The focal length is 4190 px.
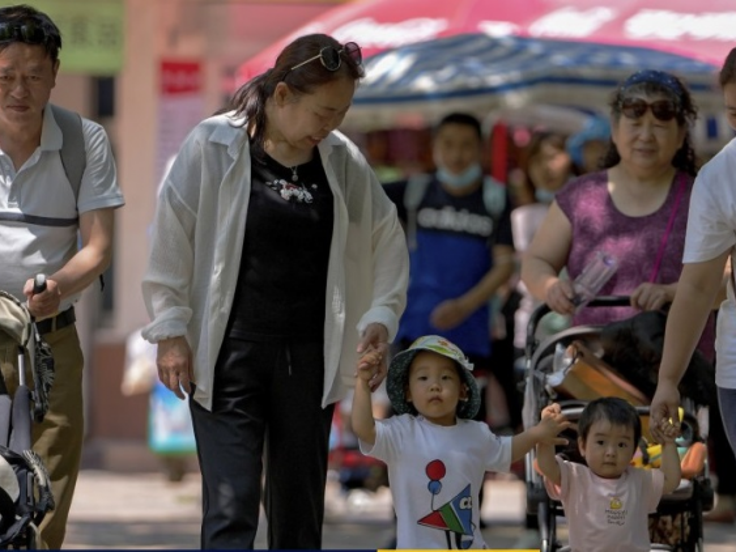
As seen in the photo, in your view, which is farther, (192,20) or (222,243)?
(192,20)

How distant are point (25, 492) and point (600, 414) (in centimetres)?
226

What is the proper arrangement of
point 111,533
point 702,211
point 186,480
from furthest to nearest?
point 186,480
point 111,533
point 702,211

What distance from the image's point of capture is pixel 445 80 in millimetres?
26939

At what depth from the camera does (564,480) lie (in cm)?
1398

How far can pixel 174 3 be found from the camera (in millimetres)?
33339

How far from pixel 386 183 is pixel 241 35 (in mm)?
11609

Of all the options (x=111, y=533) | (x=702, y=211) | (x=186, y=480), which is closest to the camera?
(x=702, y=211)

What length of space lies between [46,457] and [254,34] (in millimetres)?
19439

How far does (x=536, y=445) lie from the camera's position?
13799 mm

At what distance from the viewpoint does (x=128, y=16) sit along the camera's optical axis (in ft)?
108

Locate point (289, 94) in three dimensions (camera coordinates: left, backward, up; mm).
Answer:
(252, -13452, 581)

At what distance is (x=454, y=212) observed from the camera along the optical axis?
21.7m

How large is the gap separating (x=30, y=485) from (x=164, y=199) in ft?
4.82

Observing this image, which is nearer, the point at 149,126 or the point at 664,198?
the point at 664,198

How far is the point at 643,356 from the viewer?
14.7m

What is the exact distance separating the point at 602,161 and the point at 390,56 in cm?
1015

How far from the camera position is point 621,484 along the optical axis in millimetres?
13839

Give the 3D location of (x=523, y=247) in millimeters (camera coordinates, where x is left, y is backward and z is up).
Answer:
(-963, -25941, 174)

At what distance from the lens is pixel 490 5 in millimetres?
26440

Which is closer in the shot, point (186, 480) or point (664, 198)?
point (664, 198)

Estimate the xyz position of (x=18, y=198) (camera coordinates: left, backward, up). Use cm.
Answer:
(119, -1428, 27)

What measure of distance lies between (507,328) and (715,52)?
2094 mm
